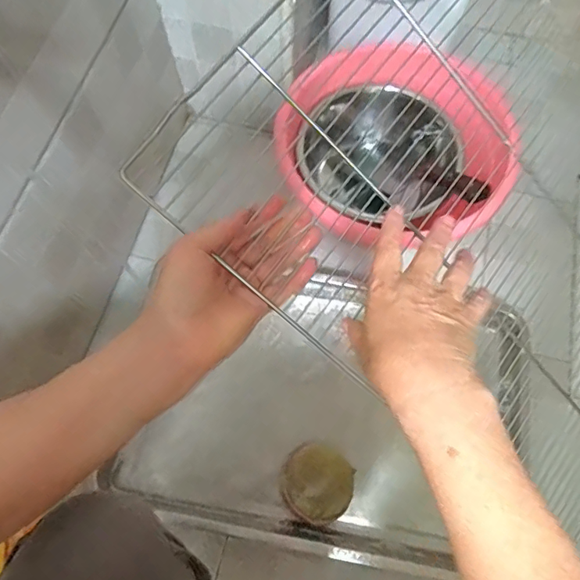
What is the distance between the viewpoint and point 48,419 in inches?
11.80

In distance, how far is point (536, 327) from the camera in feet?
2.310

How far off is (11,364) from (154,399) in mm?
347

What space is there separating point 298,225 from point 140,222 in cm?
45.1

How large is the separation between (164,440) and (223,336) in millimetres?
434

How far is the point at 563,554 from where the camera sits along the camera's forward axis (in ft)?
0.768

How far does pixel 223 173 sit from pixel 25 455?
785 millimetres

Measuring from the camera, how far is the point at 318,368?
719 millimetres

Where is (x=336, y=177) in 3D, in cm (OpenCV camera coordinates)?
(8.0, -19.4, 81.9)

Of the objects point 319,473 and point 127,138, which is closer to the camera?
point 319,473

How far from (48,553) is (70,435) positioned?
10.6 cm

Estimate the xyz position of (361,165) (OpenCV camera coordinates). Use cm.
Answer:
(12.2, -21.3, 81.0)

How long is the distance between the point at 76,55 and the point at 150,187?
32.8cm

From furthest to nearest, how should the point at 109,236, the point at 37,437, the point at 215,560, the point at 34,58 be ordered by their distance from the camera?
the point at 109,236 → the point at 215,560 → the point at 34,58 → the point at 37,437

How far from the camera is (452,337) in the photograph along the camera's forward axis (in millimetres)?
298

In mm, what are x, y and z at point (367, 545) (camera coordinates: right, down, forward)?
(106, 348, 644)

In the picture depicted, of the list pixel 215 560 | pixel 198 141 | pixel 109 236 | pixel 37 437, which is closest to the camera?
pixel 37 437

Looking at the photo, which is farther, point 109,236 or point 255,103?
point 255,103

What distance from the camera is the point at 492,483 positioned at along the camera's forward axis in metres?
0.246

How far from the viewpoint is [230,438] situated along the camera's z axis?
0.686m

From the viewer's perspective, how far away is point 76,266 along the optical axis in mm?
639

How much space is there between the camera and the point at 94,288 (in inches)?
26.69
